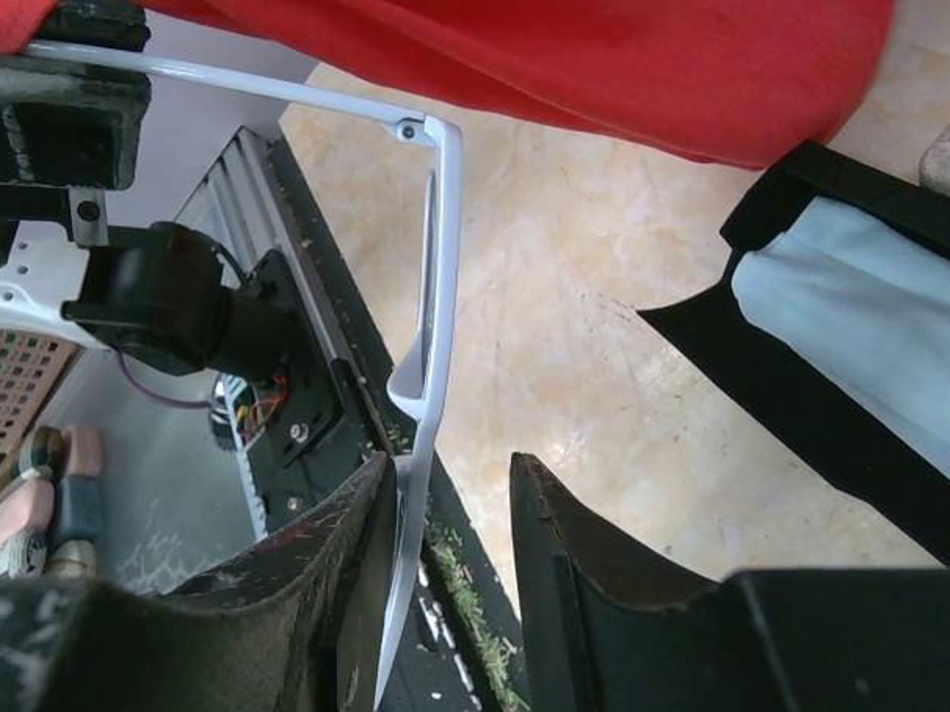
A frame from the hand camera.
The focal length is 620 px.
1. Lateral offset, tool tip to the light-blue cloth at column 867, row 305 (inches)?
6.3in to the right
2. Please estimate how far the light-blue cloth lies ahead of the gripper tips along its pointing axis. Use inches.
around 3.7in
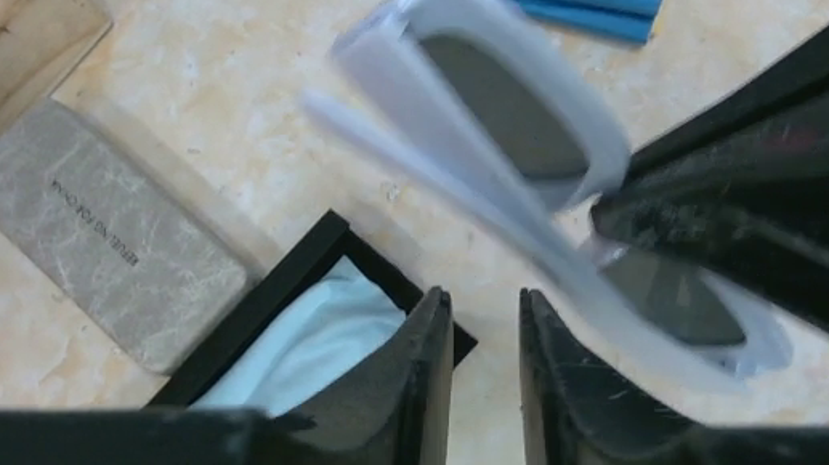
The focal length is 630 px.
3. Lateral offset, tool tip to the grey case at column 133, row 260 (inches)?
6.8in to the left
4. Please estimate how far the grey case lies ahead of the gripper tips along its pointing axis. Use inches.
around 3.9in
